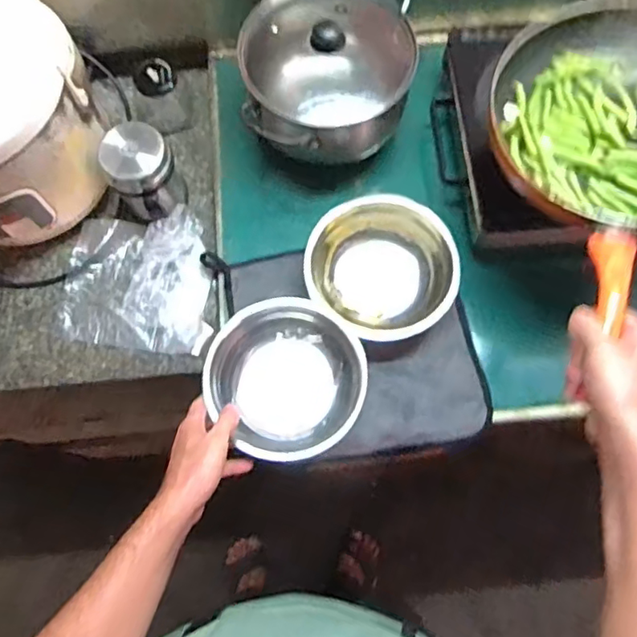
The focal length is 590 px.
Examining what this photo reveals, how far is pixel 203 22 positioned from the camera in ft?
2.93

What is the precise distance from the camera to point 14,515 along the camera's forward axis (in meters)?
1.62

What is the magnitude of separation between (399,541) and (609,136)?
3.736 ft

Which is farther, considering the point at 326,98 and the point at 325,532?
the point at 325,532

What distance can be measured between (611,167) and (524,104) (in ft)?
0.40

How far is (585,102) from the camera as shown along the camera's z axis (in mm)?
665

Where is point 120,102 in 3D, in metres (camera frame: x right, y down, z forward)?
(-0.302, -0.328, 0.895)

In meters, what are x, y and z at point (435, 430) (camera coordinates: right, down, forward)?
(0.141, 0.136, 0.710)

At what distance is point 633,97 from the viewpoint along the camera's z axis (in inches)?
26.42

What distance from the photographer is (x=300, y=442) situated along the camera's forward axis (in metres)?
0.70

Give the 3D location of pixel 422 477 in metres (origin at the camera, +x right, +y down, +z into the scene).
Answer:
(0.260, 0.400, 1.479)

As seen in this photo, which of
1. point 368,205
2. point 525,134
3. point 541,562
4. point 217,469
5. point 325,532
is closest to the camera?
point 217,469

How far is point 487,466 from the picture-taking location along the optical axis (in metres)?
1.43

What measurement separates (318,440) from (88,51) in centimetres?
67.7

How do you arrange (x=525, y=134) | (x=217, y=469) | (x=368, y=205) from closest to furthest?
(x=217, y=469) → (x=525, y=134) → (x=368, y=205)

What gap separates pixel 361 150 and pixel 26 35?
1.391ft

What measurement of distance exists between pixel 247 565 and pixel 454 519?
1.739 feet

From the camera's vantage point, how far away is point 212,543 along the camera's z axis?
146.3 cm

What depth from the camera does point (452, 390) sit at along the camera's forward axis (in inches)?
28.57

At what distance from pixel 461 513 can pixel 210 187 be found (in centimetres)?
103.1

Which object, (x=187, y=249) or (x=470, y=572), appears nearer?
(x=187, y=249)

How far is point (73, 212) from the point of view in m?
0.79
